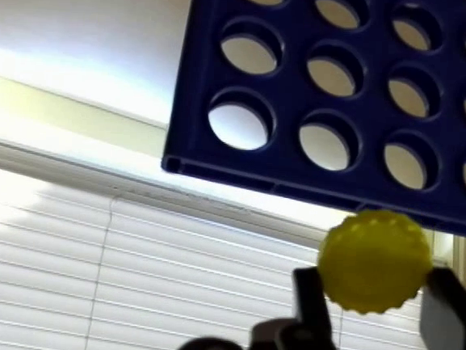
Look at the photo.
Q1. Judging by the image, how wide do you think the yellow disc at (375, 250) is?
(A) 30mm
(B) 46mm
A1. (A)

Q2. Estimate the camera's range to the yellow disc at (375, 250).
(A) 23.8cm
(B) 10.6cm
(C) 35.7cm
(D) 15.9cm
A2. (D)

